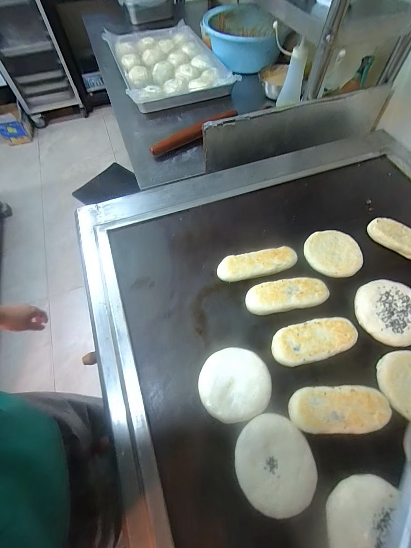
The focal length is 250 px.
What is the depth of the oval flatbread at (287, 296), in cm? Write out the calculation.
Edges: (245, 302), (327, 287)
True span ~ 15.9 cm
Span in the image = sqrt((327 - 245)**2 + (302 - 287)**2) = 83 px
Distance from the camera = focal length * true span / span in the image = 250 * 15.9 / 83 = 47.9 cm
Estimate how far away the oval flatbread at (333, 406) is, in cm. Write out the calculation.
Edges: (287, 409), (391, 409)
True span ~ 15.6 cm
Span in the image = 391 - 287 = 104 px
Distance from the camera = focal length * true span / span in the image = 250 * 15.6 / 104 = 37.5 cm
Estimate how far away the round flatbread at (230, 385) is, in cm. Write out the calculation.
Edges: (234, 347), (234, 423)
True span ~ 12.3 cm
Span in the image = 423 - 347 = 76 px
Distance from the camera = focal length * true span / span in the image = 250 * 12.3 / 76 = 40.5 cm
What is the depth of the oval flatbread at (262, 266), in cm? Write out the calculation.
Edges: (216, 272), (297, 257)
True span ~ 16.5 cm
Span in the image = sqrt((297 - 216)**2 + (272 - 257)**2) = 82 px
Distance from the camera = focal length * true span / span in the image = 250 * 16.5 / 82 = 50.3 cm
